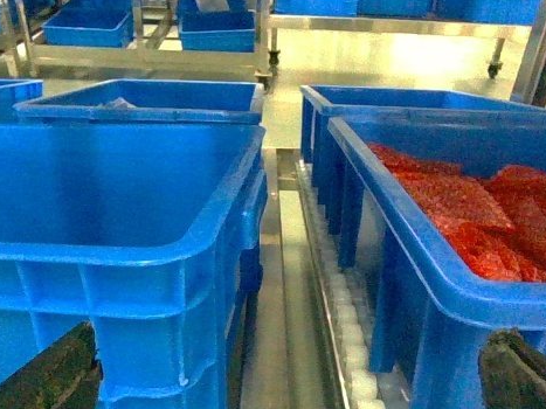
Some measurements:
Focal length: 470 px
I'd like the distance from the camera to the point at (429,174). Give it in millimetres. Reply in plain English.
The camera sees the point at (429,174) at a depth of 602 mm.
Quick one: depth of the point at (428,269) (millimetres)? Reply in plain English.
Measured from the camera, the point at (428,269) is 232 mm away.
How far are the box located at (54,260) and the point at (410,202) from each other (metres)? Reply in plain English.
Measured point to point, the box located at (54,260) and the point at (410,202) are 0.217 m apart.
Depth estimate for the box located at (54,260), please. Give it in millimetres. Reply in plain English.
The camera is separated from the box located at (54,260) by 188 mm.
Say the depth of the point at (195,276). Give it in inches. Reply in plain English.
Relative to the camera, the point at (195,276) sits at a depth of 8.4 in.
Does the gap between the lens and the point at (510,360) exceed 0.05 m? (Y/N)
Y
